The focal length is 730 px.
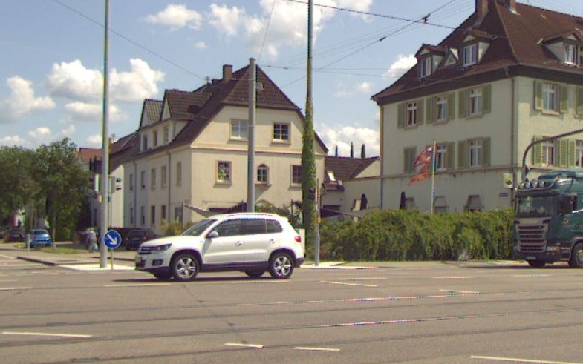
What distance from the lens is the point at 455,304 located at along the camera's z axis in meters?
12.3

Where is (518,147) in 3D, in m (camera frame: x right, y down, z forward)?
(12.72, -1.85, 40.89)

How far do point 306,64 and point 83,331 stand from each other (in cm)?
2804

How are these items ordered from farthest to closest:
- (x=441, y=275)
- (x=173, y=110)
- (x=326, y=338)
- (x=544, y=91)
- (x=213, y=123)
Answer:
(x=173, y=110) > (x=213, y=123) > (x=544, y=91) > (x=441, y=275) > (x=326, y=338)

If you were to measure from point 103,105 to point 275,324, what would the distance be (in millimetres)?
18128

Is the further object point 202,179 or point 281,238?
point 202,179

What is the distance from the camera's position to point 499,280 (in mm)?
17247

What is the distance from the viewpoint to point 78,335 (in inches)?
336

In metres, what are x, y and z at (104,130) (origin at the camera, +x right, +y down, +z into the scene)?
(-6.59, -1.75, 25.90)

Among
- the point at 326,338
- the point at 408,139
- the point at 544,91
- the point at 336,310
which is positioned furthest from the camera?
the point at 408,139

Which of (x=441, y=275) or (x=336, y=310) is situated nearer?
(x=336, y=310)

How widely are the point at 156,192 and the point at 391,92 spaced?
20.5m

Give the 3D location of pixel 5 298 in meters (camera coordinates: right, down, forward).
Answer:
(-4.74, 1.86, 12.11)

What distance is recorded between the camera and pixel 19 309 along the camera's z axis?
10848 millimetres

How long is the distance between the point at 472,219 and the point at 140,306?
25879 mm

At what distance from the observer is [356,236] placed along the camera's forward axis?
32721mm

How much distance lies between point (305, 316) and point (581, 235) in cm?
2104

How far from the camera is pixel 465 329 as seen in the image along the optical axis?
925cm

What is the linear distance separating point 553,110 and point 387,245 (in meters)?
16.1

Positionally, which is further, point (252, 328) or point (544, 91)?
point (544, 91)

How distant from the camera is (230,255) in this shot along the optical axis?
18.2 meters

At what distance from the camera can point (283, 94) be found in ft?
180

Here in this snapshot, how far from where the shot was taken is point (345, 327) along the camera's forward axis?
951cm
